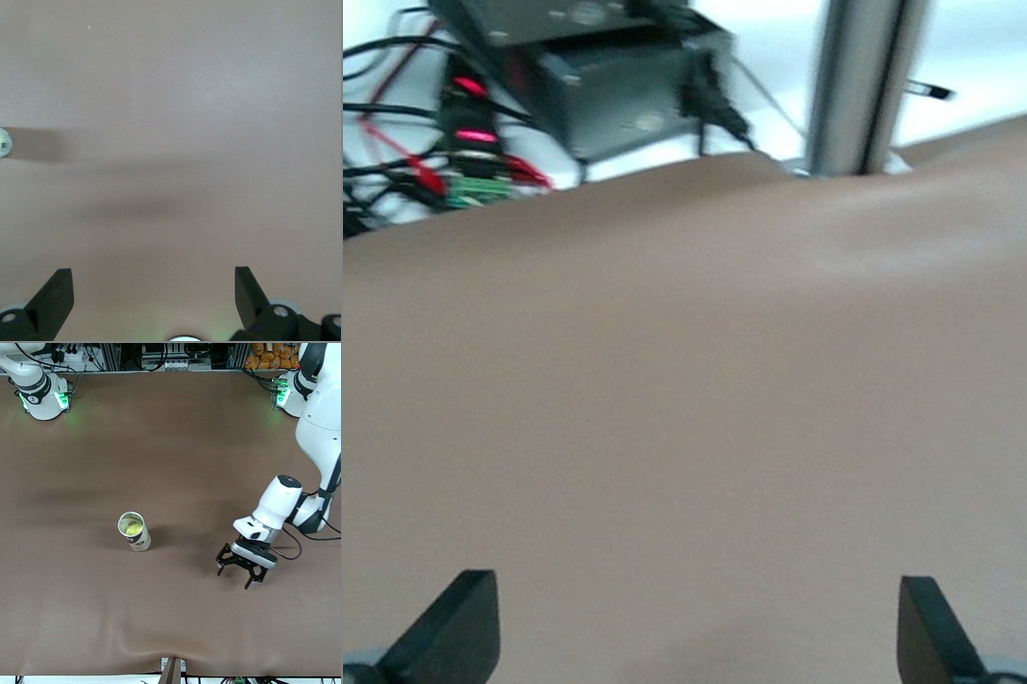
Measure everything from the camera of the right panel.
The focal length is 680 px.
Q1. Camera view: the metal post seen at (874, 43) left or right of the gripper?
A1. Right.

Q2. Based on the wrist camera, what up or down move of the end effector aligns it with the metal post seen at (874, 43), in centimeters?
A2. Up 20.5 centimetres.

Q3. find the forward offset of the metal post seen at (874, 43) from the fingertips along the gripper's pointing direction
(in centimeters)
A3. About 19.5 centimetres.

